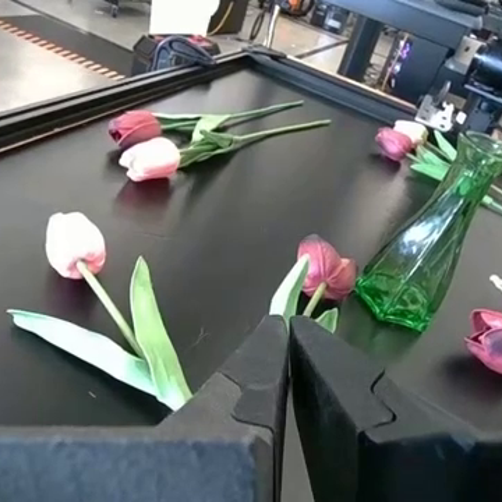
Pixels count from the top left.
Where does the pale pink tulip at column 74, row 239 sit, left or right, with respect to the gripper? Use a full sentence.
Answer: With respect to the fingers, the pale pink tulip at column 74, row 239 is located on the left.
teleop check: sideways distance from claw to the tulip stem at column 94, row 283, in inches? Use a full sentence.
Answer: Seen from the wrist camera, the tulip stem at column 94, row 283 is offset from the fingertips by 3.8 in to the left.
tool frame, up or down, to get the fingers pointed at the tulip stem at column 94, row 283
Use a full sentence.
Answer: In the gripper frame, pointing straight at the tulip stem at column 94, row 283 requires the gripper to move down.
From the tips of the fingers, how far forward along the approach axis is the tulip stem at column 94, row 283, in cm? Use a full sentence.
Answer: To be level with the tulip stem at column 94, row 283, the gripper must still advance 13.3 cm.
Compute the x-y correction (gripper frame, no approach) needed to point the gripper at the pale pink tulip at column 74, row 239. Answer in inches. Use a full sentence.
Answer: The alignment correction needed for the pale pink tulip at column 74, row 239 in the gripper frame is 4.3 in to the left and 0.9 in down.
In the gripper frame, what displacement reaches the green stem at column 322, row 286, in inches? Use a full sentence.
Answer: In the end effector's own frame, reaching the green stem at column 322, row 286 takes a move of 1.5 in to the right, 2.4 in down and 6.6 in forward.
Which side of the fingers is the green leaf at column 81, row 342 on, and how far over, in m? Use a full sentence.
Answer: The arm's lateral step to align the jaws with the green leaf at column 81, row 342 is 0.093 m to the left.
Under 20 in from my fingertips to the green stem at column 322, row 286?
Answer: yes
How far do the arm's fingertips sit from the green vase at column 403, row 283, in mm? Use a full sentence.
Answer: The green vase at column 403, row 283 sits 207 mm from the gripper's fingertips.
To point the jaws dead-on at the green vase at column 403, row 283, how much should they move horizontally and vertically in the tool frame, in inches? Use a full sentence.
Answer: Aligning the claw with the green vase at column 403, row 283 in the gripper's frame takes 3.6 in to the right and 2.5 in down.
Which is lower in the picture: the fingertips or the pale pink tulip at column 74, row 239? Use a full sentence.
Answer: The fingertips are lower in the picture.
